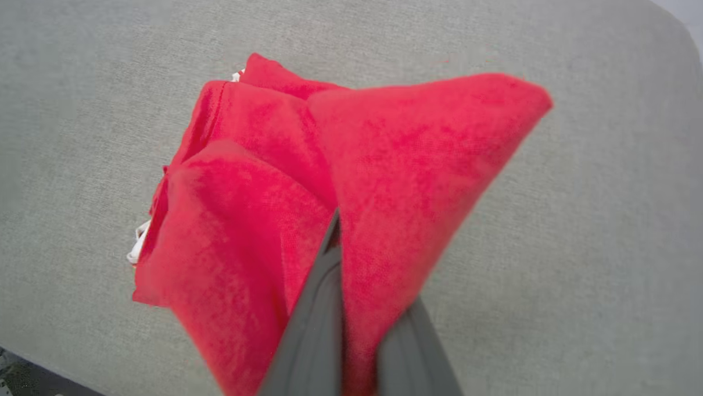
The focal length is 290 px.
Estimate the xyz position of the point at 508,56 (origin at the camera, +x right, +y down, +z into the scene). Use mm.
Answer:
(139, -126, 245)

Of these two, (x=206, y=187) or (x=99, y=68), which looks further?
(x=99, y=68)

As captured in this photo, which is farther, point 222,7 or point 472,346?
point 222,7

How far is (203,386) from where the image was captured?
0.198 meters

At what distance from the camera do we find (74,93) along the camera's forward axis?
9.24 inches

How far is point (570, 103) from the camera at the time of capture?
0.771 ft

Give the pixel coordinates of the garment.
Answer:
(355, 186)

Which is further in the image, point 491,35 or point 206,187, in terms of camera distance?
point 491,35

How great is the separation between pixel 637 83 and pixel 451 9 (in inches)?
7.35

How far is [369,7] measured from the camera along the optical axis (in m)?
0.257

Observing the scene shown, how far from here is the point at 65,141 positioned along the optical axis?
0.740 feet

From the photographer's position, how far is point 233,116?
19.5 centimetres

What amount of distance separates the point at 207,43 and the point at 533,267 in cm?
32.3

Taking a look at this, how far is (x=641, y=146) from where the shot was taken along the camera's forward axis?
229 millimetres

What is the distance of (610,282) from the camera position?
0.203 m

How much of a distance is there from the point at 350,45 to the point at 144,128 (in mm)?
184

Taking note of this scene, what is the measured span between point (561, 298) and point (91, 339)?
351 millimetres

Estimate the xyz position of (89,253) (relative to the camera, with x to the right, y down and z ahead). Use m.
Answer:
(-0.202, 0.043, 0.212)
